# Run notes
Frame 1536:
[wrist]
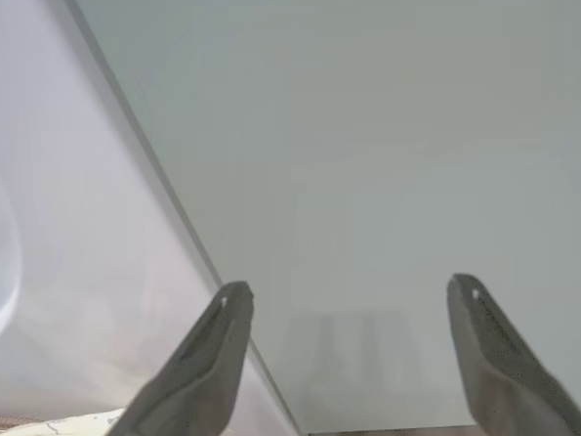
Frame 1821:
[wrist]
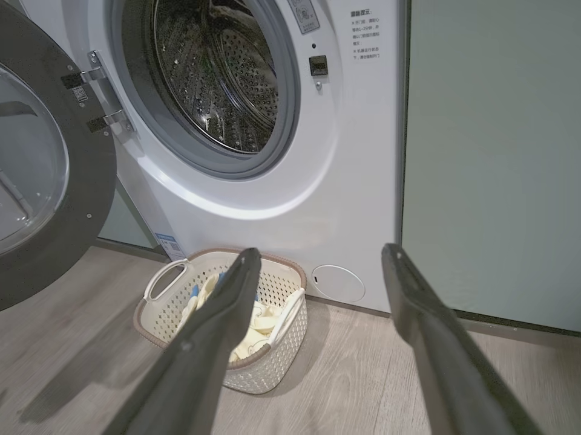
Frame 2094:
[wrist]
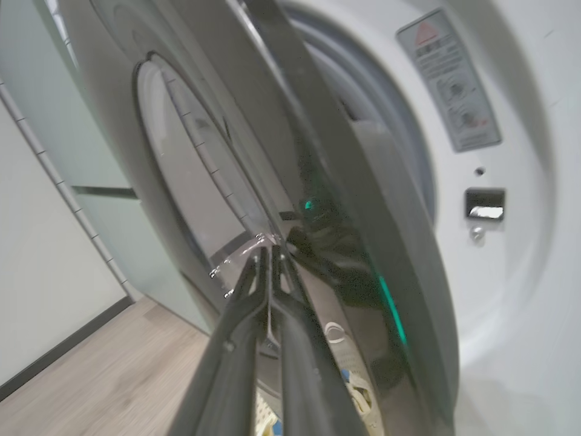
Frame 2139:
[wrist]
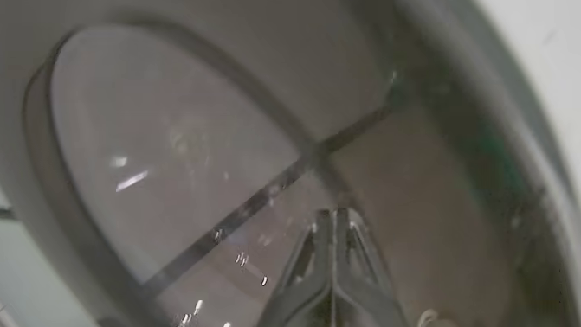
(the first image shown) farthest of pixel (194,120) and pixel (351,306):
Pixel (351,306).
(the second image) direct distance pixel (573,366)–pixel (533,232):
308 millimetres.
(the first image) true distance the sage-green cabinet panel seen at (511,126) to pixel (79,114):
198 millimetres.
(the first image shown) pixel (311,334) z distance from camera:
329 millimetres.
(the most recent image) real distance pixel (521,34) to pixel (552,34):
9 millimetres.
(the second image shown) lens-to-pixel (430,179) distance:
365 millimetres.
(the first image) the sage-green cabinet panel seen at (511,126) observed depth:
209 millimetres.
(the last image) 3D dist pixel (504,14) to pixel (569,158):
51 millimetres.
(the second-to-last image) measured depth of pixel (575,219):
145 millimetres.
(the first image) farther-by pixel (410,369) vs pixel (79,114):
116 millimetres.
